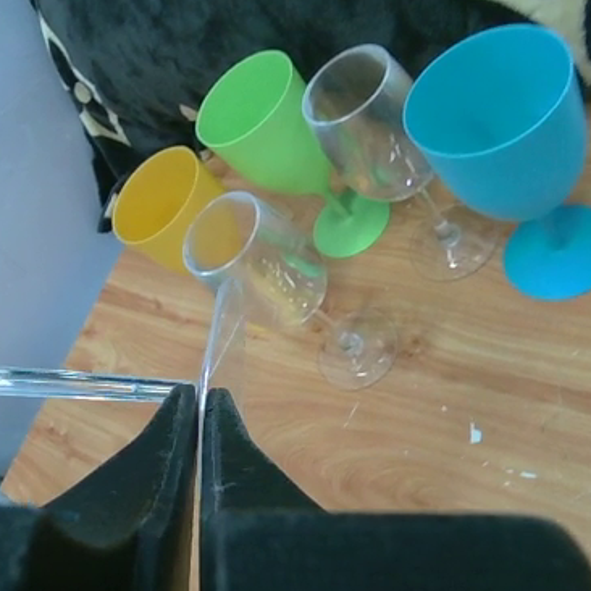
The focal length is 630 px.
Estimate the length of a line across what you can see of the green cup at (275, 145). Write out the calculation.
Actual span ≈ 18.5 cm
Endpoints: (226, 71), (350, 256)
Apparent span = √((350 − 226)² + (256 − 71)²) = 223 px
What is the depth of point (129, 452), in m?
0.102
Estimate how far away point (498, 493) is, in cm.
38.7
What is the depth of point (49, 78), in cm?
72.3
